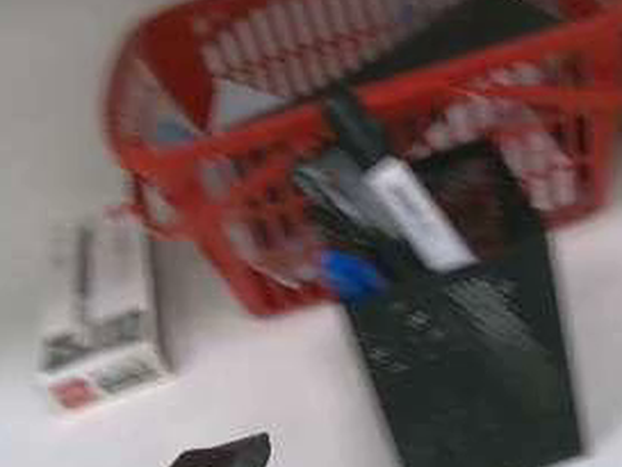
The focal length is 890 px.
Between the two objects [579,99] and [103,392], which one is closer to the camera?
[579,99]

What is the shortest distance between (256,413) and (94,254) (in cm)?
15.5

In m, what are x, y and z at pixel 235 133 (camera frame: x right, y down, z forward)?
(-0.029, -0.041, 0.373)

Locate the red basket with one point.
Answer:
(383, 105)

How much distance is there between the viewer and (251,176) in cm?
37.9

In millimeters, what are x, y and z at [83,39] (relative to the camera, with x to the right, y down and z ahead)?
(-127, -110, 531)

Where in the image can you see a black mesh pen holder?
[461, 345]

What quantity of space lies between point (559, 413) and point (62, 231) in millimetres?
328

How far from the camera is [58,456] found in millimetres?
422

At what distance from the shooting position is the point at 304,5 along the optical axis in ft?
1.711

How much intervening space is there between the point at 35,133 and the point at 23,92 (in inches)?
1.06

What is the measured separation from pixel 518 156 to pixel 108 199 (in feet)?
0.935

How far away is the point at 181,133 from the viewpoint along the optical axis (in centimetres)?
48.8

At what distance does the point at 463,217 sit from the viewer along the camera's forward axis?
340 millimetres

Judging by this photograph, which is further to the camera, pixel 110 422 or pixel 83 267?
pixel 83 267

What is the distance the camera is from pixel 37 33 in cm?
52.7

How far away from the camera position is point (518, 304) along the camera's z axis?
286 mm

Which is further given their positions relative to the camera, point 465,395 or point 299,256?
point 299,256

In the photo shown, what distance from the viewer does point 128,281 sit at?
478 mm
